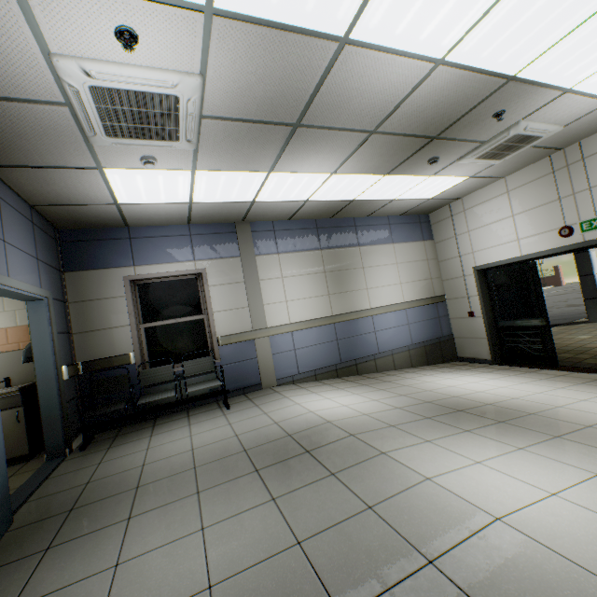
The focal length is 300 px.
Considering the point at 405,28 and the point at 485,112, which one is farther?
the point at 485,112

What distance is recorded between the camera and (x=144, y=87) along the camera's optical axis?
91.0 inches

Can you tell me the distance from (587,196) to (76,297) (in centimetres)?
849

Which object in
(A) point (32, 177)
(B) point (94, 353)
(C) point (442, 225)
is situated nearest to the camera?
(A) point (32, 177)

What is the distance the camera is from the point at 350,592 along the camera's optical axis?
1373 mm

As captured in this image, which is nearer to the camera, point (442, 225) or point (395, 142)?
point (395, 142)

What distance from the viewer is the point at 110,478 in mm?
2990

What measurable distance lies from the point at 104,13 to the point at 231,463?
3517 millimetres

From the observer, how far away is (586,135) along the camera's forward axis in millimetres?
4723

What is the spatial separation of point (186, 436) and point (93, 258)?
3301 millimetres

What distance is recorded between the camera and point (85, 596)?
1.61m

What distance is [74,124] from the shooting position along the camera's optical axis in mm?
2639

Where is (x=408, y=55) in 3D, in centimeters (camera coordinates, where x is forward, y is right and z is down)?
(254, 93, -207)

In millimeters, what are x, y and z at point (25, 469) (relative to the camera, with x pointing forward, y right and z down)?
(3660, -3346, 2099)

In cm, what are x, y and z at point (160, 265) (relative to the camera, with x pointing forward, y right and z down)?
(532, -245, -59)

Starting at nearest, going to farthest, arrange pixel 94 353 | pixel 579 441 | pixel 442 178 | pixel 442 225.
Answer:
pixel 579 441 < pixel 94 353 < pixel 442 178 < pixel 442 225

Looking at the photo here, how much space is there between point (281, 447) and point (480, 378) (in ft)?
13.8

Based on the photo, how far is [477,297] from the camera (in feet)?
22.8

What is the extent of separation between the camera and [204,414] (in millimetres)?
4688

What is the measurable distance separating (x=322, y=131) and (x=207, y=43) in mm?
1558

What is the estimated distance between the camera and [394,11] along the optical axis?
211 centimetres

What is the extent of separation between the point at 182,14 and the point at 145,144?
137 cm
